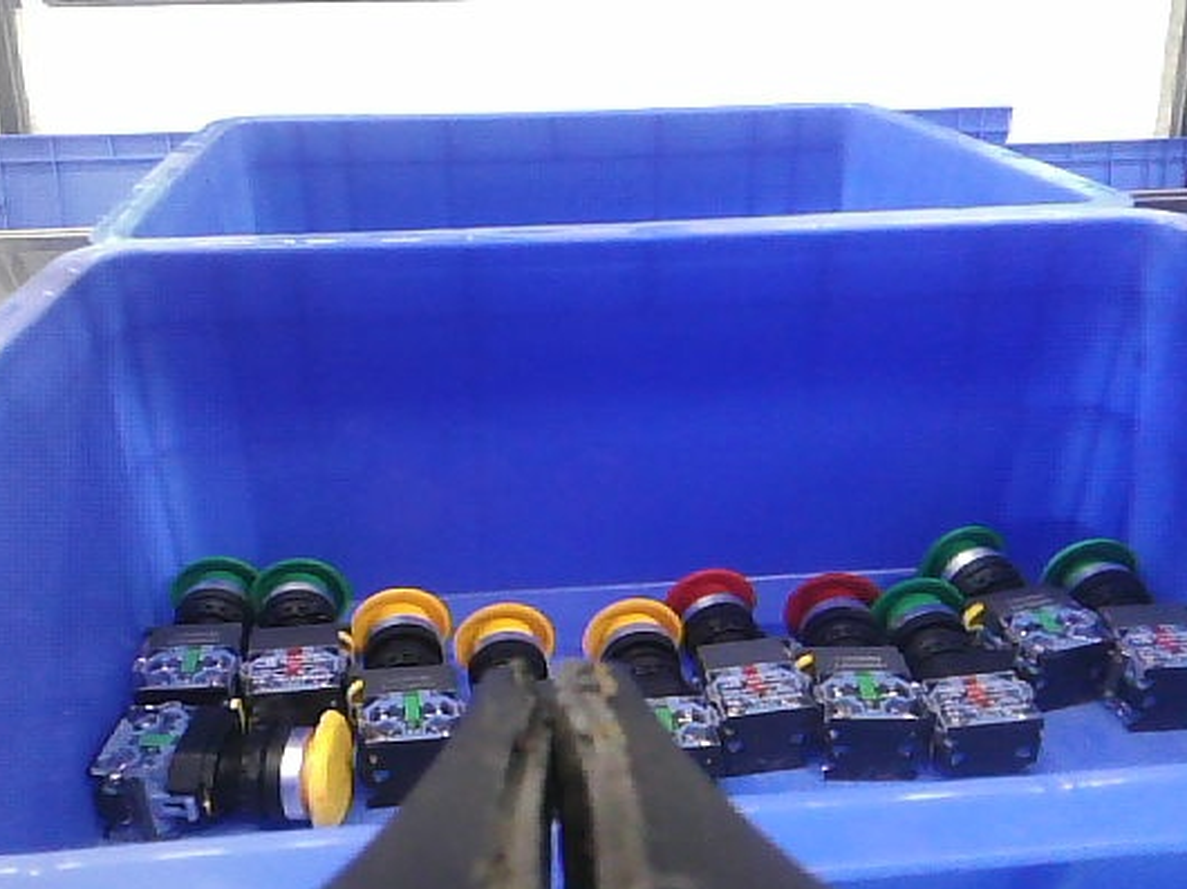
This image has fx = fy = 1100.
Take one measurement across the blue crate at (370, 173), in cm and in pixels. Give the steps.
Actual size ≈ 42.2 cm
Opposite edges: (147, 180), (1009, 155)
Size in the image = √((1009 − 147)² + (180 − 155)²) = 862 px
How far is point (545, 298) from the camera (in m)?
0.423
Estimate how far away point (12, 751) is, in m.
0.294
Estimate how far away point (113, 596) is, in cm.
38.4
